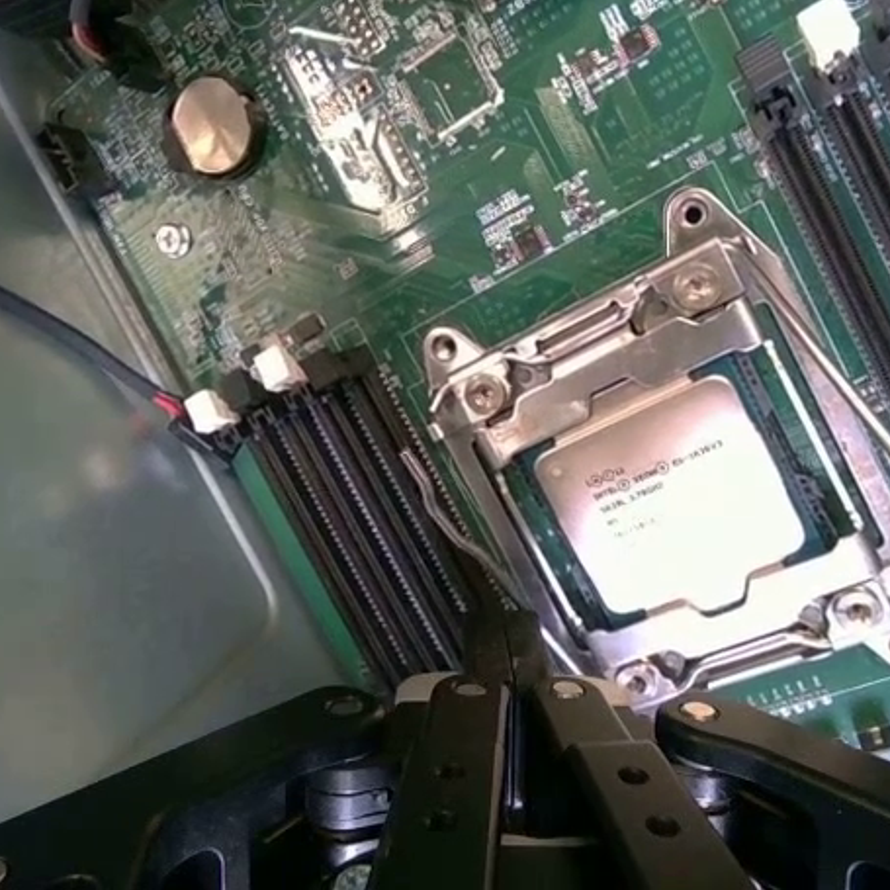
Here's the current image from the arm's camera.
Could you tell me whether the cpu would fit into a gap 0.69 in wide? Answer in JSON.
Answer: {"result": false}
What is the depth value of the round coin battery? Use inches. A rough figure will do. Answer in JSON.
Answer: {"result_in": 7}
